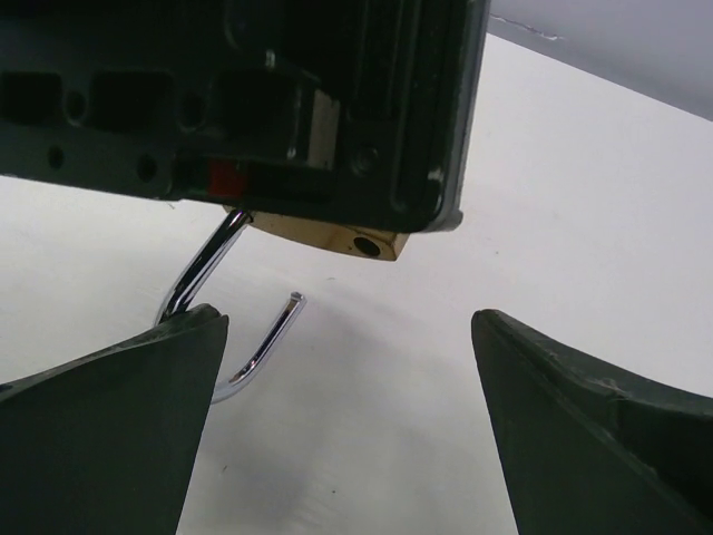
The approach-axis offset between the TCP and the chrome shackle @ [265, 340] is 3.3 cm.
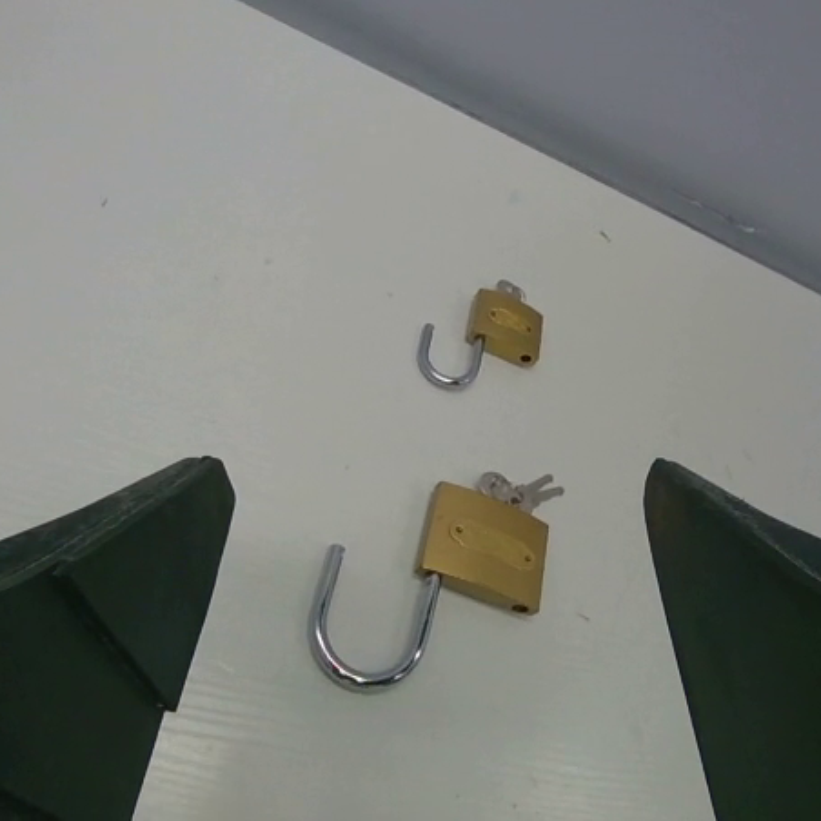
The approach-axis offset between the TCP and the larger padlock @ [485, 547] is 8.4 cm.
